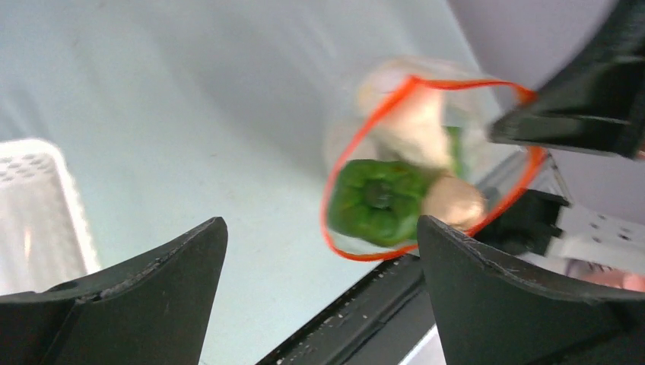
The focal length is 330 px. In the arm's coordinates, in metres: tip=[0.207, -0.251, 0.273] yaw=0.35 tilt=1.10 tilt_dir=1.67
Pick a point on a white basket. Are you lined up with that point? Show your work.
White basket: pixel (48, 254)
Where the gripper would land if lowered straight down: (226, 236)
Offset right in the image ≈ -0.169 m
Offset up in the image ≈ -0.018 m
Image right, in the arm's axes = (cos(yaw), sin(yaw)) = (cos(0.35), sin(0.35)) = (0.939, 0.343)
Image up, in the arm's axes = (-sin(yaw), cos(yaw)) = (-0.343, 0.939)
Move = offset right · image right + offset up · image up = -0.169 · (0.939, 0.343) + (-0.018) · (-0.343, 0.939) = (-0.153, -0.075) m
Goal = tip + move = (0.207, -0.251) + (-0.153, -0.075) = (0.054, -0.326) m
Length of the move = √((-0.153)² + (-0.075)²) = 0.170 m
Lined up (within 0.02 m)? 0.170 ≥ 0.02, so no
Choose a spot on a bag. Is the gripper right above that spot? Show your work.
Bag: pixel (413, 161)
Where the gripper would land if lowered straight down: (226, 236)
Offset right in the image ≈ 0.105 m
Offset up in the image ≈ 0.053 m
Image right, in the arm's axes = (cos(yaw), sin(yaw)) = (cos(0.35), sin(0.35)) = (0.939, 0.343)
Image up, in the arm's axes = (-sin(yaw), cos(yaw)) = (-0.343, 0.939)
Move = offset right · image right + offset up · image up = 0.105 · (0.939, 0.343) + 0.053 · (-0.343, 0.939) = (0.080, 0.086) m
Goal = tip + move = (0.207, -0.251) + (0.080, 0.086) = (0.287, -0.165) m
Length of the move = √(0.080² + 0.086²) = 0.117 m
Lined up (within 0.02 m)? 0.117 ≥ 0.02, so no
